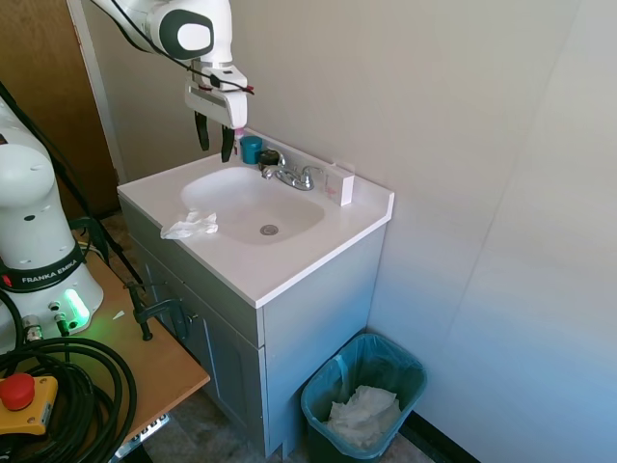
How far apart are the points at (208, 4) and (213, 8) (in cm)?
1.1
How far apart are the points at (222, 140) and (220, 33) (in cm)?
22.0
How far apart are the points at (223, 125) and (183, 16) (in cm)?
22.9
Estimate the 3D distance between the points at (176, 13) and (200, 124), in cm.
27.6
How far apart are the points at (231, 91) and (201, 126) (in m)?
0.17
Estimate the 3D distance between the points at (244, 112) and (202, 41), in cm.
15.5
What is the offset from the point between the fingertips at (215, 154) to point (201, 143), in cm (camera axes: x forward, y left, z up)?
0.5, 3.5, 3.0
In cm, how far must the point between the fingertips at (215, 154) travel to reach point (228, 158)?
4.8
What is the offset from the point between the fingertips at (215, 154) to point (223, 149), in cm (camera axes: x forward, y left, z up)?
-5.0, -3.0, 0.1
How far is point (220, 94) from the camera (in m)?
0.80
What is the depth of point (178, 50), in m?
0.70
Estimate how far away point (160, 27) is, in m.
0.68
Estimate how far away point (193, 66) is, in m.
0.80
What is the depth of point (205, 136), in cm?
93.9
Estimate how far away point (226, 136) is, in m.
0.86
